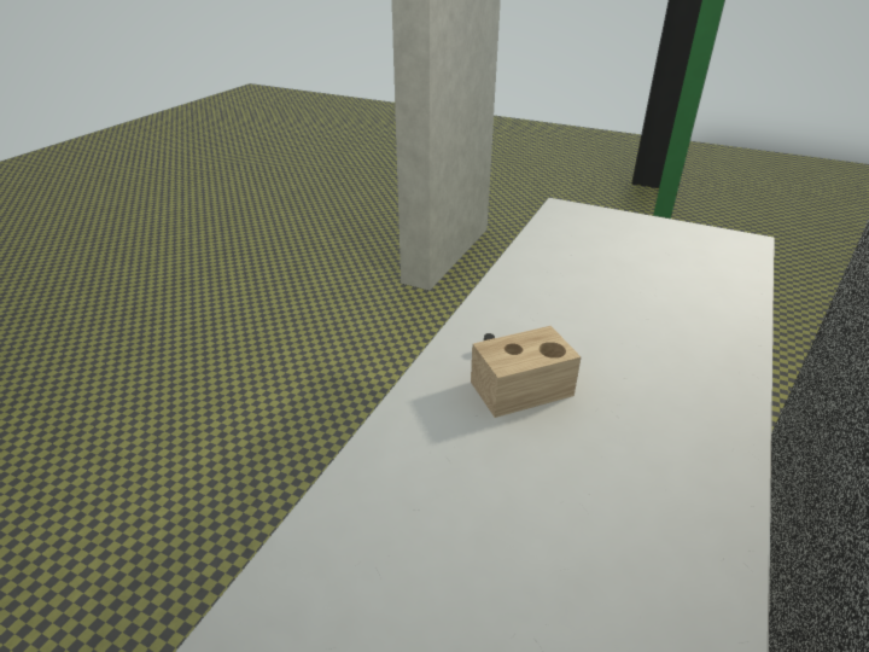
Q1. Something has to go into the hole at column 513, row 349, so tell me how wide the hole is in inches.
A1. about 1 inch

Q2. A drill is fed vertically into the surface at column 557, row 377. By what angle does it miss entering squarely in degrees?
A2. about 90°

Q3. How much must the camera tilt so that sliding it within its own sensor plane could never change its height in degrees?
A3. about 55°

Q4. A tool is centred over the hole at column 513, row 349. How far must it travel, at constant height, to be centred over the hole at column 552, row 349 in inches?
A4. about 2 inches

